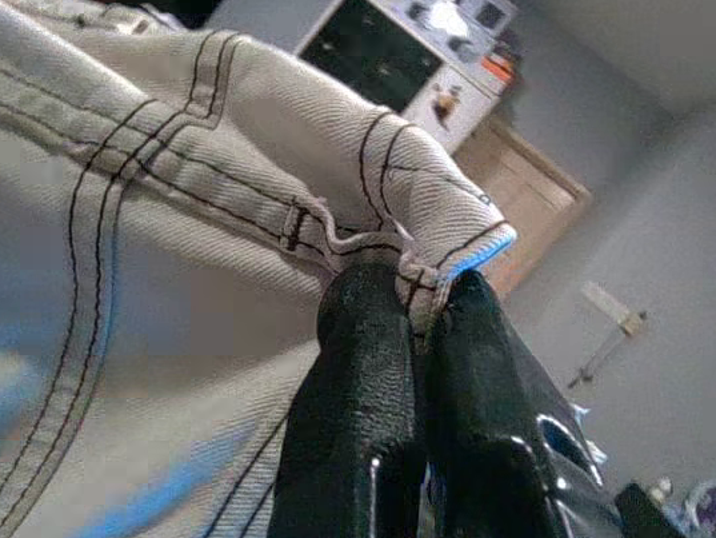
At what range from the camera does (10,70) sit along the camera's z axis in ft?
0.361

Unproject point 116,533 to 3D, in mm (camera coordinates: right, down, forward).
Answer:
(-42, 46, 95)

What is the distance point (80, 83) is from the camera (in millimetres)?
110

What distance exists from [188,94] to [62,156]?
28 millimetres

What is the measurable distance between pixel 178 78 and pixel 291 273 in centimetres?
5.2

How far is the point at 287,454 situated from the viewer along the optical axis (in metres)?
0.063

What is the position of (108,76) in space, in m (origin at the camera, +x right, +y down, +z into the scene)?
(-0.053, -0.040, 0.112)

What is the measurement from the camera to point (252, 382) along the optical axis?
10.0cm

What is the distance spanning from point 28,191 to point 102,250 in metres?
0.019

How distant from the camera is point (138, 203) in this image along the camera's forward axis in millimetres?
107

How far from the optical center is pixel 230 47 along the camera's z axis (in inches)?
4.29

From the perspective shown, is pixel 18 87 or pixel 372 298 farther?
pixel 18 87

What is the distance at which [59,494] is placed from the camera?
109 mm

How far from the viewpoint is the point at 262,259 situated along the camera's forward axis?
102 mm

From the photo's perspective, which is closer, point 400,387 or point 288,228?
point 400,387

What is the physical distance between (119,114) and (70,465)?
0.072 m

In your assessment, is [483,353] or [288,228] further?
[288,228]

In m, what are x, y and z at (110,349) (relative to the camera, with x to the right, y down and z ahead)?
(-0.052, 0.017, 0.113)

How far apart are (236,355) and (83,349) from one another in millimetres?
35

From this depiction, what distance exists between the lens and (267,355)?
10.2 centimetres

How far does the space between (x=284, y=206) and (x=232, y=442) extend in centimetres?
4.3
